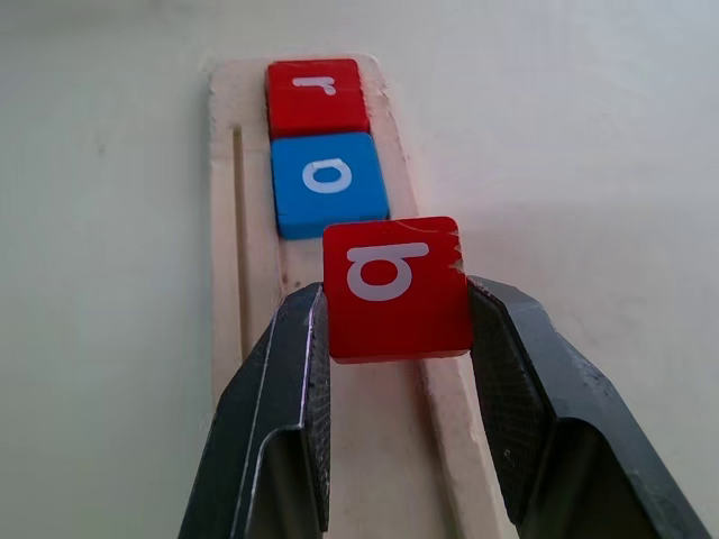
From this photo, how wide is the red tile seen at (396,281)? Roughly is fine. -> 3 cm.
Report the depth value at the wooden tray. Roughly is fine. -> 10 cm.
